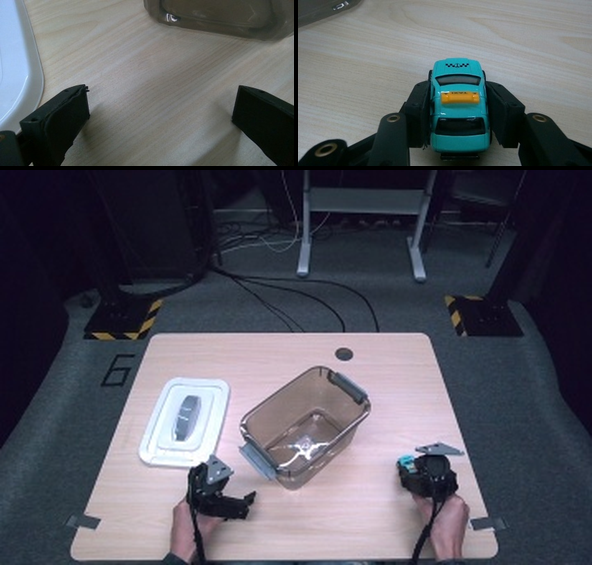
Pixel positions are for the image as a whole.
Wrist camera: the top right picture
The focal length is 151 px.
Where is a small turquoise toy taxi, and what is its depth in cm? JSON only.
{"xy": [458, 106], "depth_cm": 8.0}
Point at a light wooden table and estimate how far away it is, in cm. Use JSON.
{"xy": [367, 62], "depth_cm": 13.1}
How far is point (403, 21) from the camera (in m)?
0.148
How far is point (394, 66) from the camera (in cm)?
12.9
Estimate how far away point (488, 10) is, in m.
0.153
